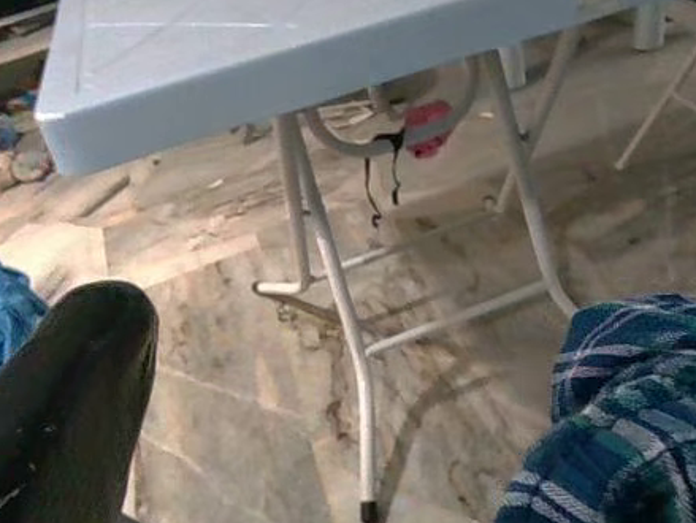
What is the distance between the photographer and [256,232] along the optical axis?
1.560 meters

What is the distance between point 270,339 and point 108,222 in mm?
721

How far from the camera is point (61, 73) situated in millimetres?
468

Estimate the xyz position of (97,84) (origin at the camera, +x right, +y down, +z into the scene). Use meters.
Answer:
(-0.170, -0.120, 0.431)

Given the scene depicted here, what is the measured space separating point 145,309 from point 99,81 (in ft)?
1.285

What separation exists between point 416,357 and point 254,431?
12.49 inches

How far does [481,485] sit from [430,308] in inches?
14.85

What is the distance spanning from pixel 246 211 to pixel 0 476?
5.255 ft

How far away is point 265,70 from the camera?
16.60 inches

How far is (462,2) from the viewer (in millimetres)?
438

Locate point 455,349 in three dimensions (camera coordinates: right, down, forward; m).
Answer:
(0.194, 0.160, 1.168)

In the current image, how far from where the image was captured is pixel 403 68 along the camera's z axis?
44.5cm

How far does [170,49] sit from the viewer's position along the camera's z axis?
18.23 inches

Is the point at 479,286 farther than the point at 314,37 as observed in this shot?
Yes

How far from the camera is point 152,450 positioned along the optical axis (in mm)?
1106

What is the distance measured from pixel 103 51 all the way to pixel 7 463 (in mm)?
494

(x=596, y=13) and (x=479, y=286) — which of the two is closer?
(x=596, y=13)

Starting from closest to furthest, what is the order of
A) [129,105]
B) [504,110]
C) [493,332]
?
1. [129,105]
2. [504,110]
3. [493,332]

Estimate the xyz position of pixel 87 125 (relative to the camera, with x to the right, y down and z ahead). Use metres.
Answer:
(-0.165, -0.086, 0.402)

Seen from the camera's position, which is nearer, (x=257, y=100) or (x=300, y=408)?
(x=257, y=100)

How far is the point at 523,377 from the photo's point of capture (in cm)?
109.4

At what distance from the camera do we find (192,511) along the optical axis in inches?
39.56

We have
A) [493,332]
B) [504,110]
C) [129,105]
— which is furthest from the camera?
[493,332]
